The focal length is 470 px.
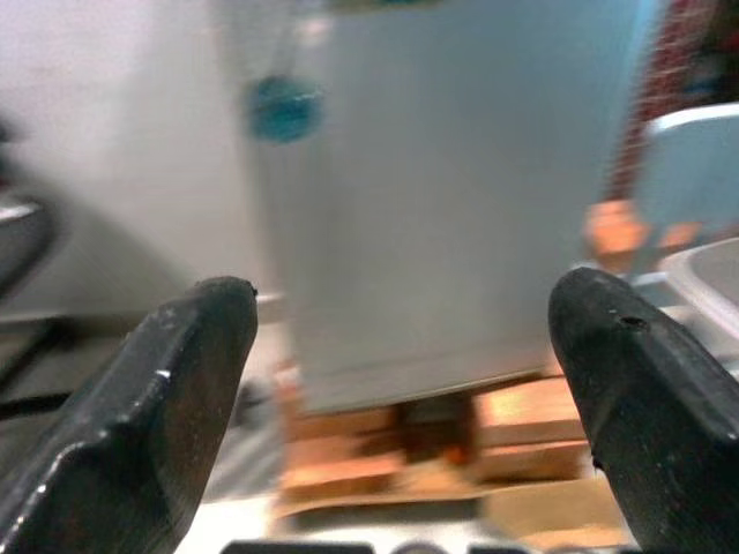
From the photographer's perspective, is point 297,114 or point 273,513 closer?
point 297,114

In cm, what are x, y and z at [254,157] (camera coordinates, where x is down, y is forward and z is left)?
(-12.8, 49.2, 12.4)

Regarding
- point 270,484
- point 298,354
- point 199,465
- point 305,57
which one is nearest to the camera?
point 199,465

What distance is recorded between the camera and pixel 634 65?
0.507m

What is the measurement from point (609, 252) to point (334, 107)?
1.936 ft

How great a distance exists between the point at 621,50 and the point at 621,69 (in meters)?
0.021

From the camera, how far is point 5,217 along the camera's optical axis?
812mm

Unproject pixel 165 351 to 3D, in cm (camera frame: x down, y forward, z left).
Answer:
(1.0, 6.6, 2.9)

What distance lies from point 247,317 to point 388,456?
32.36 inches

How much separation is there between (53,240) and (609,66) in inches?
35.67

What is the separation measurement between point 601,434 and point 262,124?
0.458 meters

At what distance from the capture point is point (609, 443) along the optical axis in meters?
0.079

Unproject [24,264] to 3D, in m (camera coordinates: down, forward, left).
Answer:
(-0.026, 0.800, 0.596)

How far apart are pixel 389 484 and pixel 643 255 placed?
0.587 metres

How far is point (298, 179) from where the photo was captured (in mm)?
512

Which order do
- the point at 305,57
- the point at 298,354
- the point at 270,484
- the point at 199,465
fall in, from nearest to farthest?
the point at 199,465 < the point at 305,57 < the point at 298,354 < the point at 270,484

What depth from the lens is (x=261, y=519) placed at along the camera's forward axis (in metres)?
0.842

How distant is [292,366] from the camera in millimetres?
684

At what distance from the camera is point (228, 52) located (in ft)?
1.419

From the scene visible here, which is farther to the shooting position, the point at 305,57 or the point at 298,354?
the point at 298,354

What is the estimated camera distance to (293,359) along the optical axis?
26.54 inches

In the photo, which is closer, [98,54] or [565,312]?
[565,312]

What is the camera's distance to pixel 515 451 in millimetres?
774
